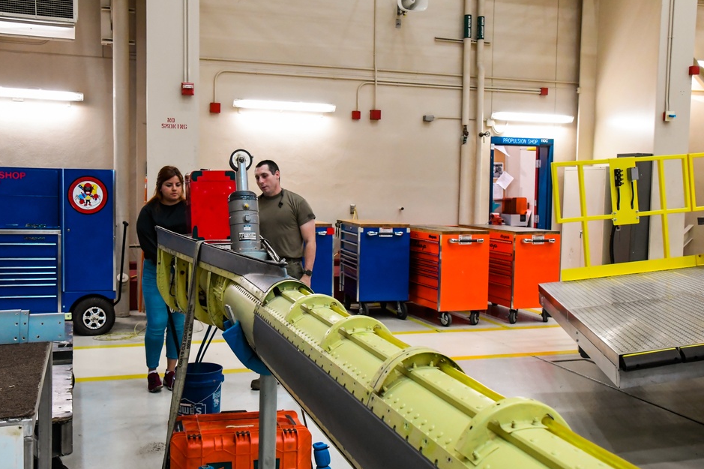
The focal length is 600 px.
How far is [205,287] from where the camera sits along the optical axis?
2.73 m

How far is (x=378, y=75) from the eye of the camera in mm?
8449

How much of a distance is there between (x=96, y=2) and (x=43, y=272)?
3.64m

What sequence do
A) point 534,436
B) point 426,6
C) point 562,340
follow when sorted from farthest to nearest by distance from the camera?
point 426,6
point 562,340
point 534,436

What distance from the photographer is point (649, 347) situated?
322 cm

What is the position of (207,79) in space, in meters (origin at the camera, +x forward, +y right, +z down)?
(7.76, -1.86, -2.00)

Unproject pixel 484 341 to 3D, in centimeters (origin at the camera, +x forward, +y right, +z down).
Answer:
(623, 137, 111)

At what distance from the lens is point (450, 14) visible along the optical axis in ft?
28.5

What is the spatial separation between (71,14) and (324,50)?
3511 millimetres

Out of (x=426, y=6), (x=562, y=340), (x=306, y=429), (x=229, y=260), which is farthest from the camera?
(x=426, y=6)

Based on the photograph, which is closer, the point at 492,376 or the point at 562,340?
the point at 492,376

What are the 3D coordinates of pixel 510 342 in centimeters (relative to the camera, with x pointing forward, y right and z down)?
(623, 164, 112)

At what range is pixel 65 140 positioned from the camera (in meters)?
7.41

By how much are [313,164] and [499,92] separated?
3054mm

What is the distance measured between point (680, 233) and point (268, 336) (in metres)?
7.90

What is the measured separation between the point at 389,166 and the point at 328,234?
2.08 m

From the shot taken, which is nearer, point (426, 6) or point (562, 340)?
point (562, 340)

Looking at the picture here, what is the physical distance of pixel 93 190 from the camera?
599 centimetres

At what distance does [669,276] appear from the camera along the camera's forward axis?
4.86 m

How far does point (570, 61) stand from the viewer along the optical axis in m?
9.35

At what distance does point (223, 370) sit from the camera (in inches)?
197

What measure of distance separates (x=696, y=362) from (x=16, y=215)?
5743mm

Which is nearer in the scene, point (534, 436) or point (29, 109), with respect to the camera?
point (534, 436)
